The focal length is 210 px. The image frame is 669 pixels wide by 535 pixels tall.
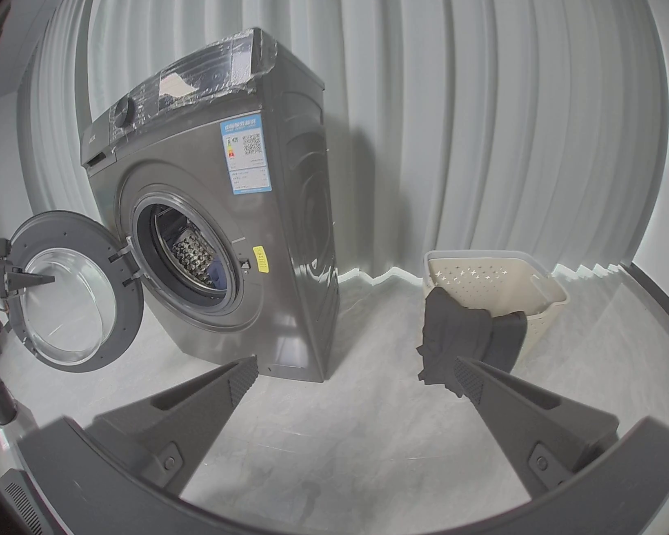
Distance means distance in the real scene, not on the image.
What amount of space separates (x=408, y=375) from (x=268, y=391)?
0.461 meters

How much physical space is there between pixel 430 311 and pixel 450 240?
620 millimetres

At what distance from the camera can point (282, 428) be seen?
53.4 centimetres

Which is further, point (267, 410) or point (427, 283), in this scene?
point (267, 410)

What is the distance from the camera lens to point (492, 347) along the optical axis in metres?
0.388

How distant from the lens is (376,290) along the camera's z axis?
101.3cm

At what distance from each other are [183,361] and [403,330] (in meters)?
0.889

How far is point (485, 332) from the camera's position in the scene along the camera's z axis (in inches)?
14.48

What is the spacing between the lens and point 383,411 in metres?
0.552

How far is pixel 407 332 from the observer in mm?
783

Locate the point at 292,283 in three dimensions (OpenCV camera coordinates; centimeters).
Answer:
(-7.9, 3.0, 39.7)

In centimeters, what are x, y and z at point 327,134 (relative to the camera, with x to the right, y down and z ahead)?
(-3.3, -50.0, 71.3)

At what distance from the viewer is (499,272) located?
1.902 feet

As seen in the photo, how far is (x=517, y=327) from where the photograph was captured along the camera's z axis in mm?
365

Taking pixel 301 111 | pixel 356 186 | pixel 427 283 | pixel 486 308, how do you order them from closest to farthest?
pixel 301 111
pixel 427 283
pixel 486 308
pixel 356 186

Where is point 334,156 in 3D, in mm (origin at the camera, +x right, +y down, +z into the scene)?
(-3, -436, 771)

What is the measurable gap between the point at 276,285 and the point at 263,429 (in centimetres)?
47.2

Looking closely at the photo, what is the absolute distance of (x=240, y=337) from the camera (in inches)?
21.48

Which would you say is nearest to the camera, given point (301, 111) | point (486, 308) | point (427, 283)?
point (301, 111)

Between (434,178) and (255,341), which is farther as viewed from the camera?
(434,178)

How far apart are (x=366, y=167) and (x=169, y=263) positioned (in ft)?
2.481

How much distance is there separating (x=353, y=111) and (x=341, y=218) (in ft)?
1.466

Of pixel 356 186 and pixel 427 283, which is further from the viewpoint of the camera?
pixel 356 186
